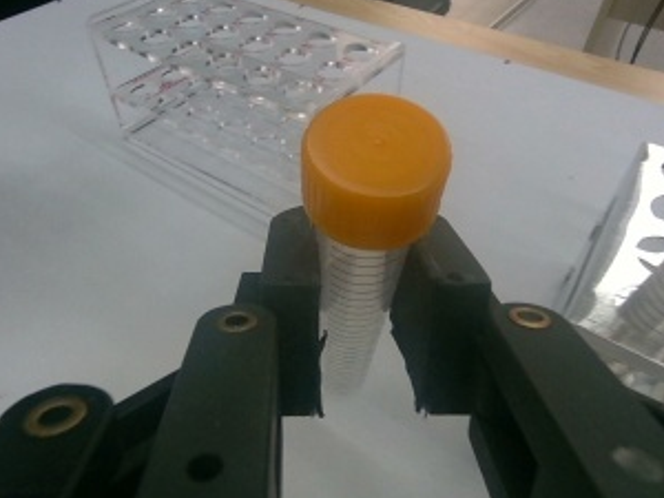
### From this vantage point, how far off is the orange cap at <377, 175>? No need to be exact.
7 cm

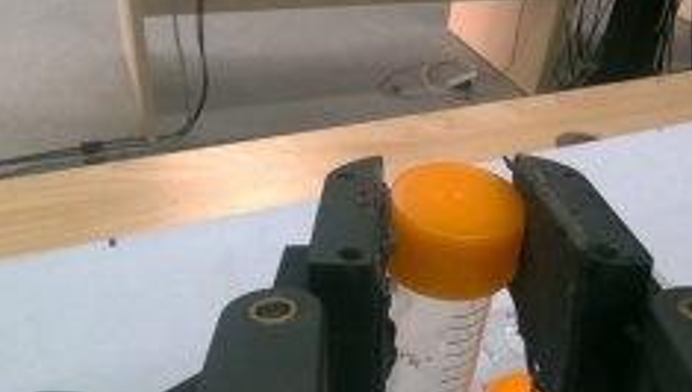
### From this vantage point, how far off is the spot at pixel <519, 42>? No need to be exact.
197 cm

